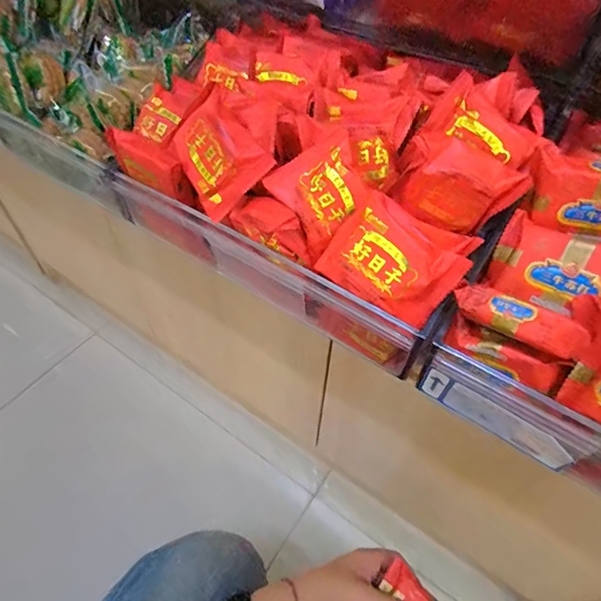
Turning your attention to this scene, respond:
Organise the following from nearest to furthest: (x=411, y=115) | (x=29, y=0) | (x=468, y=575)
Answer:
(x=411, y=115) → (x=29, y=0) → (x=468, y=575)

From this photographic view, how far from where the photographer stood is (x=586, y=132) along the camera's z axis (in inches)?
12.20

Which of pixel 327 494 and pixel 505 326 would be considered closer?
pixel 505 326

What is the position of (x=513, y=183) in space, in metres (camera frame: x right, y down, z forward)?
(0.129, -0.071, 0.260)

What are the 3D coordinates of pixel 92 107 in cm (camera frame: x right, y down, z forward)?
(-17.8, -16.6, 36.5)

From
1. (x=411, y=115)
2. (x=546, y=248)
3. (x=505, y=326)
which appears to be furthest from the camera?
(x=411, y=115)

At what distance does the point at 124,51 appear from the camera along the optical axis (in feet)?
1.422

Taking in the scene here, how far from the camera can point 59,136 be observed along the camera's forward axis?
388 millimetres

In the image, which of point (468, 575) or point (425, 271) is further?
point (468, 575)

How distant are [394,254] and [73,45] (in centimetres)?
40.3

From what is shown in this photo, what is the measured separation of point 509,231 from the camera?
0.897 ft

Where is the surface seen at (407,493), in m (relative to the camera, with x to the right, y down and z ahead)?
(0.177, 0.320, 0.716)

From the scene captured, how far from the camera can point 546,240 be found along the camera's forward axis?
0.841 feet

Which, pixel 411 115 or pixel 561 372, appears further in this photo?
pixel 411 115

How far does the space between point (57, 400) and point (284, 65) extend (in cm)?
84.9

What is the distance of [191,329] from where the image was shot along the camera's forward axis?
0.840 metres

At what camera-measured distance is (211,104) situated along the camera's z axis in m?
0.297

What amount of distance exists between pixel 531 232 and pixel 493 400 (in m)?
0.105

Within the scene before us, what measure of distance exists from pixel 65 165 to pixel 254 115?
0.226m

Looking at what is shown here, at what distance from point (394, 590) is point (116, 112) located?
20.26 inches

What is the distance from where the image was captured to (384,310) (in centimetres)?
27.8

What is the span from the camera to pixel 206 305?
645mm
